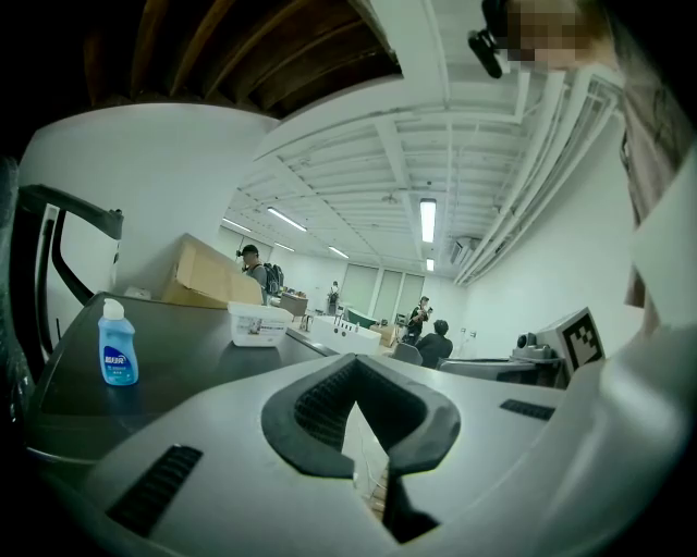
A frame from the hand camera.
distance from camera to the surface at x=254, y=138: 117.0 cm
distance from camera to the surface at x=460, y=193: 175.4 cm
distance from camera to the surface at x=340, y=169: 204.1 cm
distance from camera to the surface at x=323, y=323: 347.2 cm
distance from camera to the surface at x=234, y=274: 89.7 cm
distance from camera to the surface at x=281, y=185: 276.4 cm
